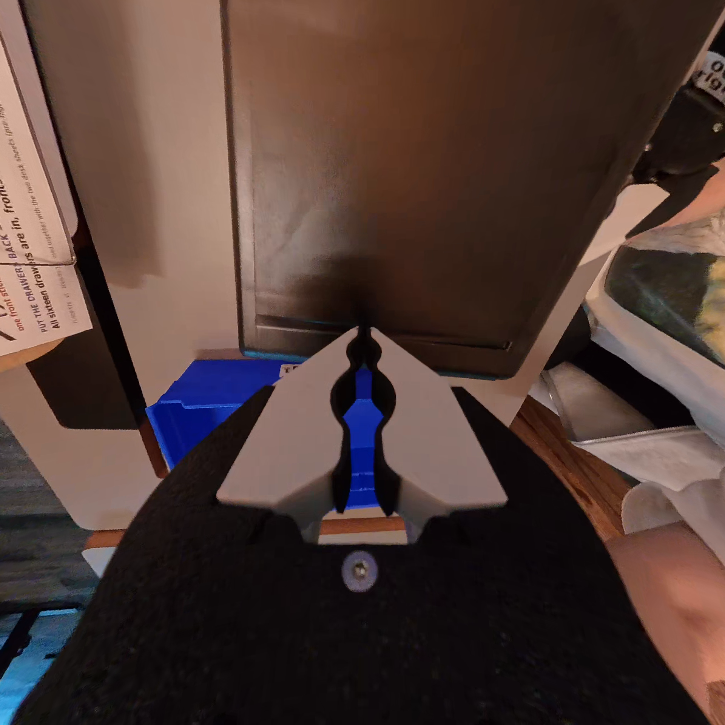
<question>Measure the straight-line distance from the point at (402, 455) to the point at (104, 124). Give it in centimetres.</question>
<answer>36.4 centimetres</answer>
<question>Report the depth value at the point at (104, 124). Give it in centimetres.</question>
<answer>25.5 centimetres</answer>
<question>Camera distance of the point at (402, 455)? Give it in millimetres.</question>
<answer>75 millimetres</answer>
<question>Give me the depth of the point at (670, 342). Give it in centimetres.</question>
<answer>40.8 centimetres</answer>
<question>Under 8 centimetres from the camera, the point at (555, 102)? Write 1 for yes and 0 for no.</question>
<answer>0</answer>
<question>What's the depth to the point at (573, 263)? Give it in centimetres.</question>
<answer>14.5 centimetres</answer>
